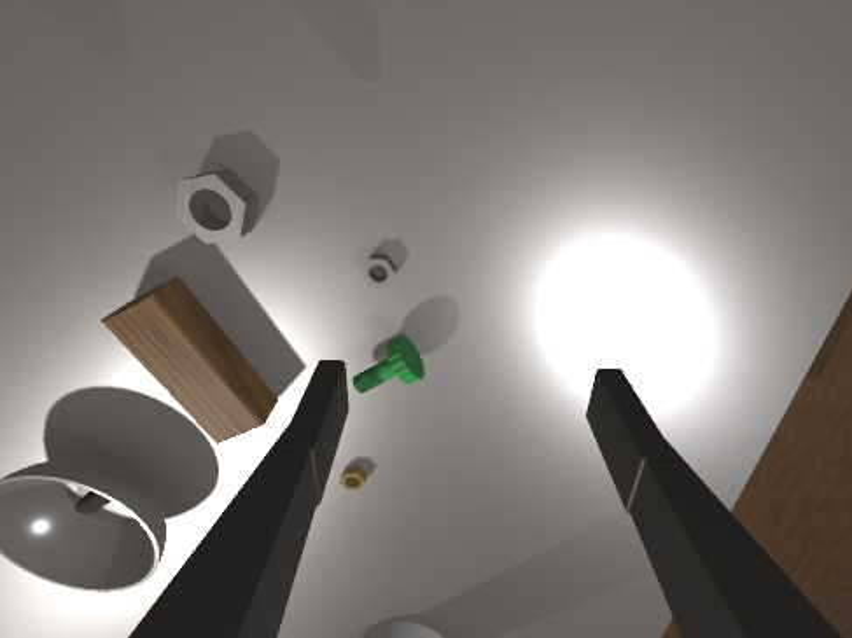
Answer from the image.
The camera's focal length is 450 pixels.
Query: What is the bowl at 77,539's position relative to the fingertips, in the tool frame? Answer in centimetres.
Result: 28.7 centimeters left, 22.3 centimeters down, 11.3 centimeters forward
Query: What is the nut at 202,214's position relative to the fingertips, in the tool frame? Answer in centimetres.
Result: 13.3 centimeters left, 2.4 centimeters up, 11.9 centimeters forward
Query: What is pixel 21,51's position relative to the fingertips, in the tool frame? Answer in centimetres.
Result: 20.3 centimeters left, 9.7 centimeters up, 12.9 centimeters forward
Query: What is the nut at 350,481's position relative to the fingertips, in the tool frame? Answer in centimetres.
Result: 7.6 centimeters left, 17.1 centimeters down, 12.1 centimeters forward
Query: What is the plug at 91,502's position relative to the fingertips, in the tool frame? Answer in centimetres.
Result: 25.8 centimeters left, 18.0 centimeters down, 11.0 centimeters forward
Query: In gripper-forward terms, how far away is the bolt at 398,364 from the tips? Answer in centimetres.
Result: Around 9.7 centimeters
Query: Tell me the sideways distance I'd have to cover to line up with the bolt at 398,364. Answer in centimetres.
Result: 3.4 centimeters left
